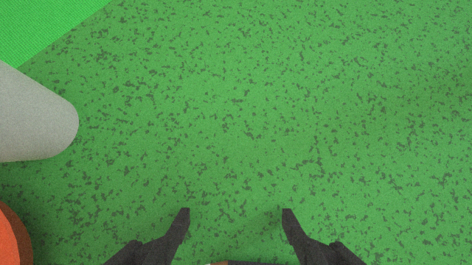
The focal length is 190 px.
To center the point at [433, 243] on the gripper's axis, what sideways and vertical motion is required?
(1) right: 6.5 inches, down: 1.0 inches
(2) left: 6.5 inches, up: 1.0 inches
(3) right: 6.5 inches, up: 1.0 inches
(4) left: 6.5 inches, down: 1.0 inches
=> 1
For alignment with the point at [76, 90], what lateral step should the arm take?
(1) left: 5.7 inches
(2) right: 5.7 inches
=> 1
Is the closest approach of the TCP's axis to the point at [74, 143] within 2 inches?
(1) No
(2) Yes
=> 1
How far ahead of the fingertips, in the direction they point, is the point at [74, 143]?
=> 0.6 inches
